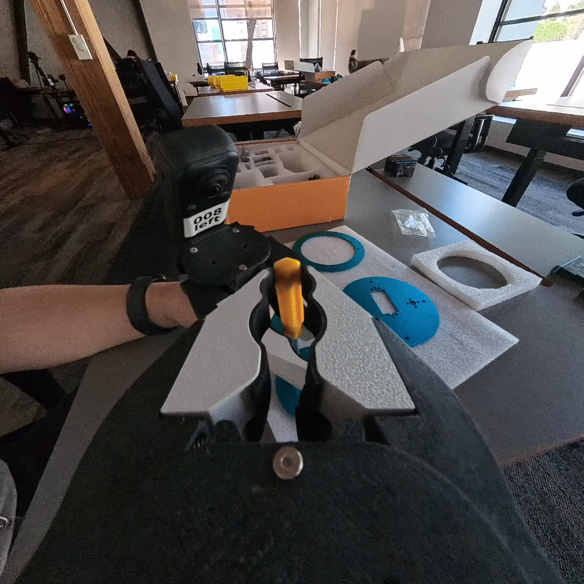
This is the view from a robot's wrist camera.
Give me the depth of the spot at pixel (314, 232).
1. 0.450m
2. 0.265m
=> 1
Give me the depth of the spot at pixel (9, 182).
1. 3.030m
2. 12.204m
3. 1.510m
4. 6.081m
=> 1
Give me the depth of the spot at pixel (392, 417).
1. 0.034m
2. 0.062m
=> 2
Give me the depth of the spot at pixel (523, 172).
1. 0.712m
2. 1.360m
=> 2
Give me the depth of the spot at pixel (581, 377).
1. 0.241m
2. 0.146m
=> 1
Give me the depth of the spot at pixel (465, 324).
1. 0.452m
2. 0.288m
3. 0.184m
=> 2
